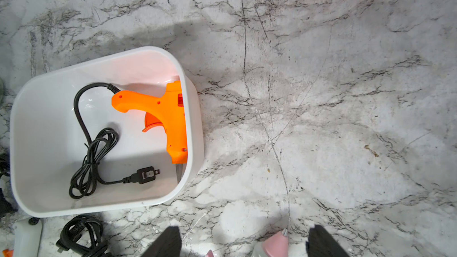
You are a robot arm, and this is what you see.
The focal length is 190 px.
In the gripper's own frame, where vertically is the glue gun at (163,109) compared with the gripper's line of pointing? Up 5 mm.
